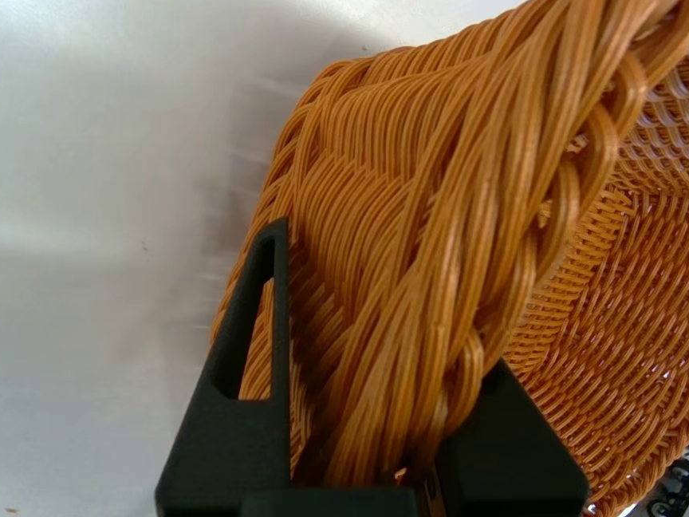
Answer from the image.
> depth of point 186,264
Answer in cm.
about 15.4 cm
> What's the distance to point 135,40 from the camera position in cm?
about 12.2 cm
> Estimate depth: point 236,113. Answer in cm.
about 14.7 cm
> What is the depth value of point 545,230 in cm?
about 6.9 cm
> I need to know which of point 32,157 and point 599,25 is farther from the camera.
point 32,157
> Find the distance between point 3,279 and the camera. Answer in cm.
about 12.1 cm
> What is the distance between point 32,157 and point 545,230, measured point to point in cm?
about 11.3 cm
